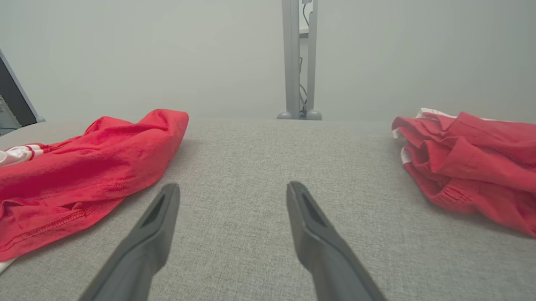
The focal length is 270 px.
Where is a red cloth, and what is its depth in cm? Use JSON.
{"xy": [488, 166], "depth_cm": 16.7}
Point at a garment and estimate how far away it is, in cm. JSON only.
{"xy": [37, 190], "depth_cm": 23.9}
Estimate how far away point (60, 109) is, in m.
0.982
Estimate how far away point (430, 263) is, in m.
0.171
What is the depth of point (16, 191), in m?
0.234
